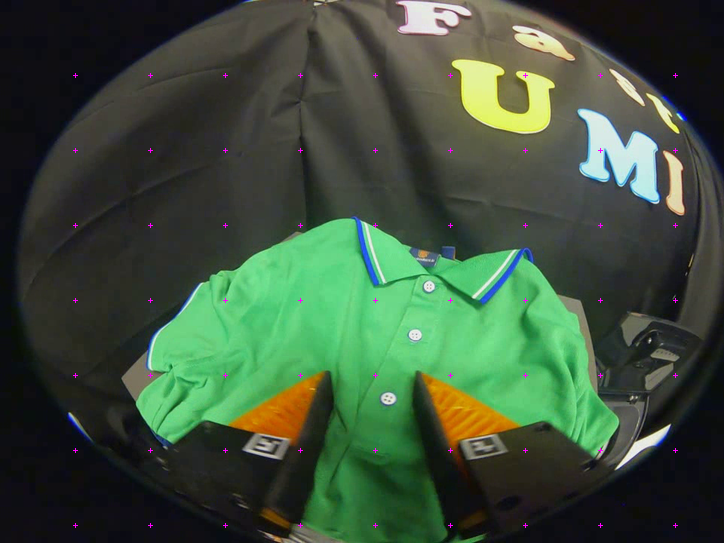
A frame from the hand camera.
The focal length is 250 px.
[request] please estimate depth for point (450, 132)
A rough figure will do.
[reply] ~56 cm
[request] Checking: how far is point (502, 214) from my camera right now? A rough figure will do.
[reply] ~63 cm
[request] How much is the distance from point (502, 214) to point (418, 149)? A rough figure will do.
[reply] ~33 cm
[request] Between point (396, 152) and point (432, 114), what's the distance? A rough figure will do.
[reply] ~18 cm
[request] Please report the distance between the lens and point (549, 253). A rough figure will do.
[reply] ~62 cm
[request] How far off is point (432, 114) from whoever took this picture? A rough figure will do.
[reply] ~54 cm
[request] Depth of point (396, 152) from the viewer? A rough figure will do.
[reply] ~63 cm
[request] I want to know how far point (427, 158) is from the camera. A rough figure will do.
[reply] ~63 cm
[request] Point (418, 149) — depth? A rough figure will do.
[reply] ~62 cm
